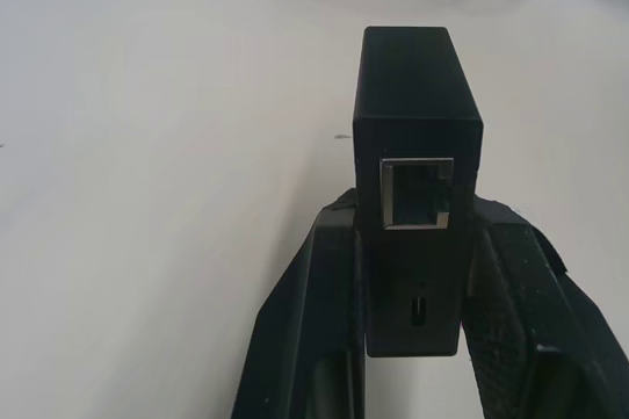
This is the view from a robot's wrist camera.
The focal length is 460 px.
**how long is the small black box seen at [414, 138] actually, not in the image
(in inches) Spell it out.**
three inches

